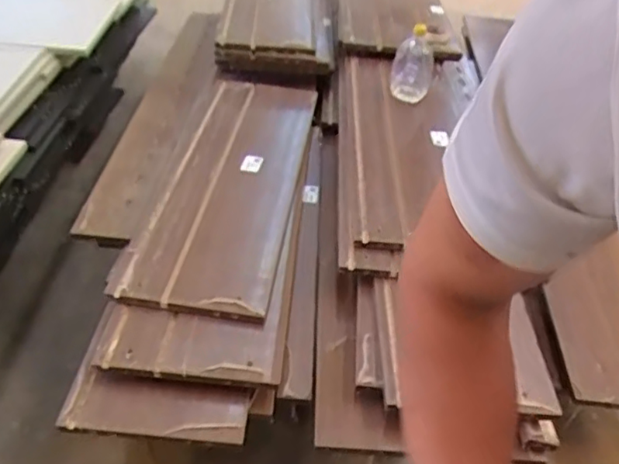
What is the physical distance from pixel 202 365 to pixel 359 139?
82.7cm

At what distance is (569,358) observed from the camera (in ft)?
4.011

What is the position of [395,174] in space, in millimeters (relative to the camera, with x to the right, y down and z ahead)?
(205, -136, 1448)

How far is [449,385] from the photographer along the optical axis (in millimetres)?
437

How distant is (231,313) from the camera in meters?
1.029

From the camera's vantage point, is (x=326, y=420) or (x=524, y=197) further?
(x=326, y=420)

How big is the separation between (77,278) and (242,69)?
0.762 meters

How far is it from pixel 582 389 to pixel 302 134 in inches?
35.14

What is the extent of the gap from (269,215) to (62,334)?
1.813 feet

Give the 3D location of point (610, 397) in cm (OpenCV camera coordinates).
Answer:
(61.5, 33.9, 123.9)

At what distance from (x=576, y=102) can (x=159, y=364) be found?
814 millimetres

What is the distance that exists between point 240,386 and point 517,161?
725mm

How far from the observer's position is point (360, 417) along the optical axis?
969mm

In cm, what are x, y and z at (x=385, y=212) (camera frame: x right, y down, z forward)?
(16.7, -4.2, 133.8)

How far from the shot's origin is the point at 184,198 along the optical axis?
50.69 inches

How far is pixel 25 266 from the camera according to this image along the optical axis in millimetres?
1575

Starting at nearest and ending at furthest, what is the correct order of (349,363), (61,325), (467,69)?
(349,363) → (61,325) → (467,69)

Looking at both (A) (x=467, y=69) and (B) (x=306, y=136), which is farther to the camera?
(A) (x=467, y=69)

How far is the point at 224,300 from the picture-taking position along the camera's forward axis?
40.49 inches

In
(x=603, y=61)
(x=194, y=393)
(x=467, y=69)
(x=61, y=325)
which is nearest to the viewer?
(x=603, y=61)

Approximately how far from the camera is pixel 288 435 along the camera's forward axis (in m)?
1.279

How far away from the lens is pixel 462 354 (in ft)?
1.434

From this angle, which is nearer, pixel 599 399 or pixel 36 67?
pixel 599 399
